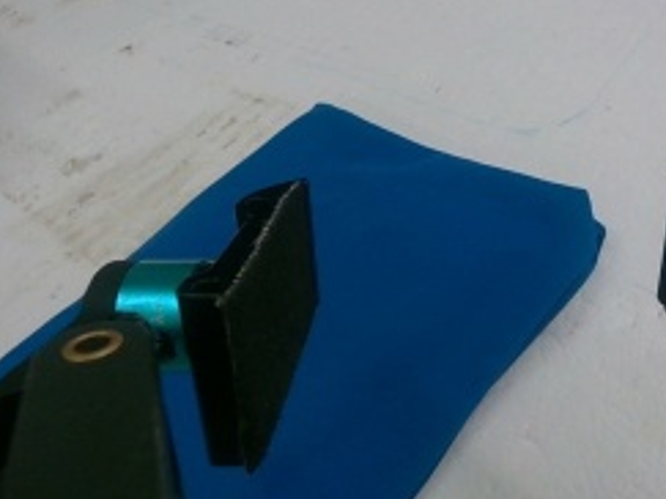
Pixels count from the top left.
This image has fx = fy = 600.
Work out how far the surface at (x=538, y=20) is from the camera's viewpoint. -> 322 mm.
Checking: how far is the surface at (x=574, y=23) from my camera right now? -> 312 mm.
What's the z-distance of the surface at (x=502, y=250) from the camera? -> 220 mm.
